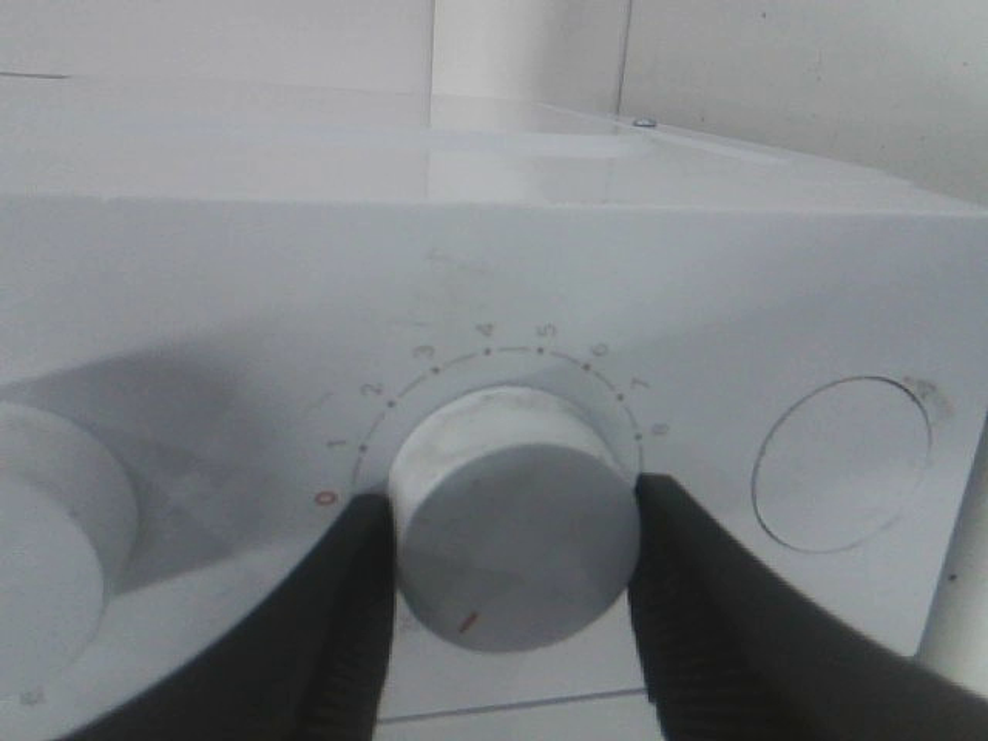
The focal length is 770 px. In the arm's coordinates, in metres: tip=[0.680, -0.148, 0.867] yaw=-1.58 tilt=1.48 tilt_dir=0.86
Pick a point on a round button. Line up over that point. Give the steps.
Round button: at (842, 462)
Where the gripper would land: (495, 542)
Error right in the picture ≈ -0.005 m (measured parallel to the ground, though from here the point appears right of the landing spot)
Error up in the picture ≈ 0.015 m
Picture right, in the arm's axes = (cos(yaw), sin(yaw)) = (cos(-1.58), sin(-1.58)) = (-0.009, -1.000)
Picture up, in the arm's axes = (-sin(yaw), cos(yaw)) = (1.000, -0.009)
Move = error right × picture right + error up × picture up = -0.005 × (-0.009, -1.000) + 0.015 × (1.000, -0.009) = (0.015, 0.005) m
Target = tip + move = (0.680, -0.148) + (0.015, 0.005) = (0.695, -0.143) m
Distance to move = √(0.015² + 0.005²) = 0.016 m
Lined up to begin with (within 0.02 m)? 0.016 < 0.02, so yes
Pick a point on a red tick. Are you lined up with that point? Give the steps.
Red tick: at (473, 621)
Where the gripper would land: (495, 542)
Error right in the picture ≈ 0.004 m
Error up in the picture ≈ -0.012 m
Picture right, in the arm's axes = (cos(yaw), sin(yaw)) = (cos(-1.58), sin(-1.58)) = (-0.009, -1.000)
Picture up, in the arm's axes = (-sin(yaw), cos(yaw)) = (1.000, -0.009)
Move = error right × picture right + error up × picture up = 0.004 × (-0.009, -1.000) + (-0.012) × (1.000, -0.009) = (-0.012, -0.004) m
Target = tip + move = (0.680, -0.148) + (-0.012, -0.004) = (0.668, -0.152) m
Distance to move = √((-0.012)² + (-0.004)²) = 0.013 m
Lined up (within 0.02 m)? 0.013 < 0.02, so yes
